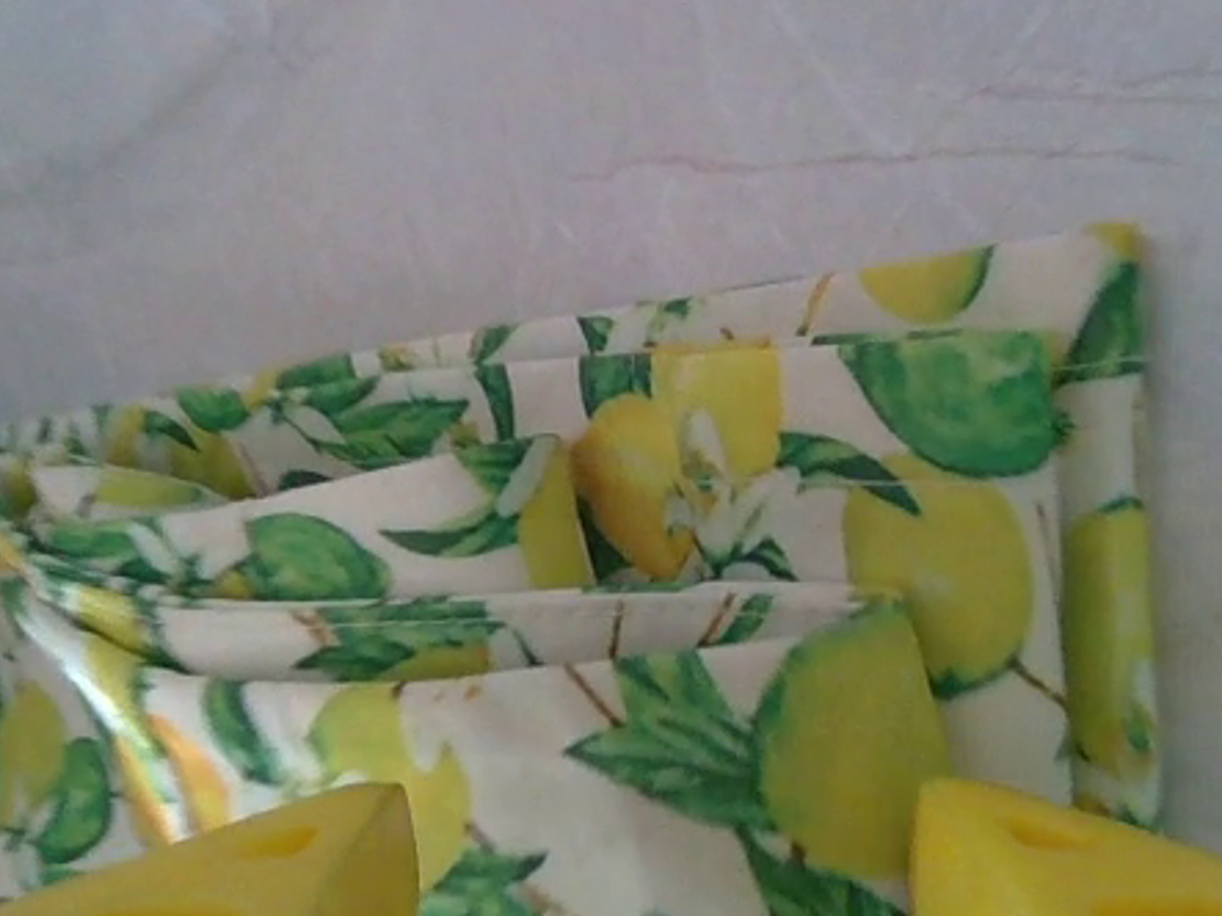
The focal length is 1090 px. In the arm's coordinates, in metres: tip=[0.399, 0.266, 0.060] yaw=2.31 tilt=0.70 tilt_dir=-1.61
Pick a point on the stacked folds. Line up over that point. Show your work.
Stacked folds: at (682, 569)
Going straight down, the gripper lands at: (685, 823)
Offset right in the image ~ -0.008 m
Offset up in the image ~ 0.021 m
Image right, in the arm's axes = (cos(yaw), sin(yaw)) = (cos(2.31), sin(2.31)) = (-0.674, 0.739)
Image up, in the arm's axes = (-sin(yaw), cos(yaw)) = (-0.739, -0.674)
Move = offset right * image right + offset up * image up = -0.008 * (-0.674, 0.739) + 0.021 * (-0.739, -0.674) = (-0.010, -0.020) m
Goal = tip + move = (0.399, 0.266) + (-0.010, -0.020) = (0.389, 0.246) m
Distance to move = sqrt((-0.010)**2 + (-0.020)**2) = 0.022 m
Lined up before the move (within 0.02 m)? 0.022 >= 0.02, so no
